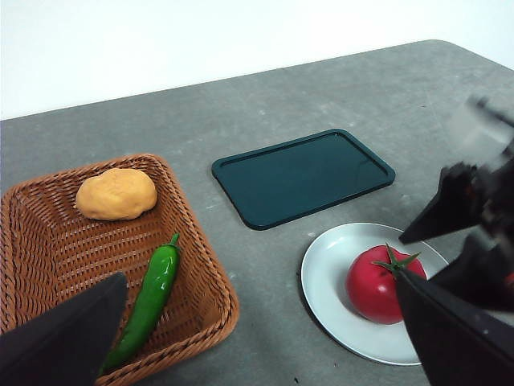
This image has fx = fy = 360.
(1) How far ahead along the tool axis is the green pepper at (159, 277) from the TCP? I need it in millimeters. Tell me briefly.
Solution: Around 225 mm to go.
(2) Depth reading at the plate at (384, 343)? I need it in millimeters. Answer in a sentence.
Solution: I'd estimate 383 mm.
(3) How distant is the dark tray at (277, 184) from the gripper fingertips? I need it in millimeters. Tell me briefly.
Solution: 441 mm.
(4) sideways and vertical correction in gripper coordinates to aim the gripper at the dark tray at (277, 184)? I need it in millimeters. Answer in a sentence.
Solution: It's 21 mm right and 112 mm down in the gripper's frame.
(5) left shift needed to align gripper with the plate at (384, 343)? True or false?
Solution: false
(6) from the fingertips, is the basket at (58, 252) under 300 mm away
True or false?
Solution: false
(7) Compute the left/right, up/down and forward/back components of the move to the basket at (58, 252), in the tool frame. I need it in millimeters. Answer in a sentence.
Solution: In the end effector's own frame, reaching the basket at (58, 252) takes a move of 246 mm left, 149 mm down and 282 mm forward.
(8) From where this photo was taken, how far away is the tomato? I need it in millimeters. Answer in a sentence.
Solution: It's about 370 mm away.
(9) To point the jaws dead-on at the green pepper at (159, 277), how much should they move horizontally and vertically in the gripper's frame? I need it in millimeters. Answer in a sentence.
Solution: Move 110 mm left and 146 mm down.
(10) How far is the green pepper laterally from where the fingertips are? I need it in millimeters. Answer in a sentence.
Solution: It comes to 110 mm left.
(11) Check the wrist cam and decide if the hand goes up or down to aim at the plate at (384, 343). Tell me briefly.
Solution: Down in the wrist-cam view.
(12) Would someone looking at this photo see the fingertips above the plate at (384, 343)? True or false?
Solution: True.
